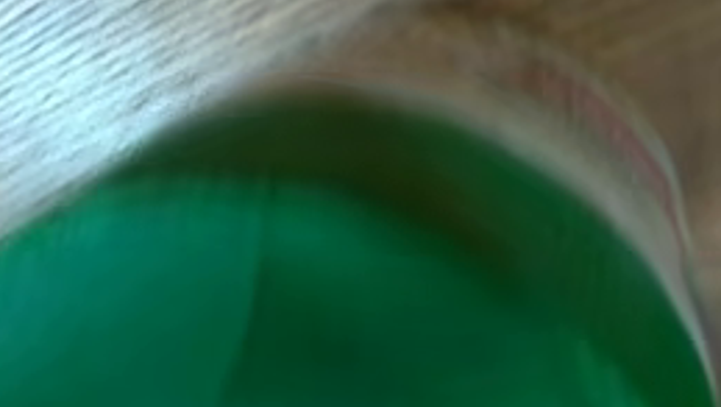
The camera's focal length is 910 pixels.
How far does the spot at pixel x=62, y=18 lie from the point of view of this shot?
[1] 15.1 cm
[2] 27.6 cm
1
Taking the spot at pixel x=647, y=65 as the reference, how far behind it is the spot at pixel x=34, y=87 in depth?
[1] 2.6 cm
[2] 5.5 cm
[3] 1.2 cm
1
What's the distance to the spot at pixel x=694, y=243 from the camera position?
[1] 7.6 cm
[2] 13.7 cm
2
Is the spot at pixel x=477, y=48 in excess of 7 cm from the lens?
[1] Yes
[2] No
1
Depth to the spot at pixel x=535, y=34, please.
[1] 5.1 cm
[2] 13.3 cm
[3] 3.1 cm
[4] 8.2 cm
2
Checking: how far is the spot at pixel x=187, y=87 from my camera right now?
[1] 10.3 cm
[2] 14.9 cm
2
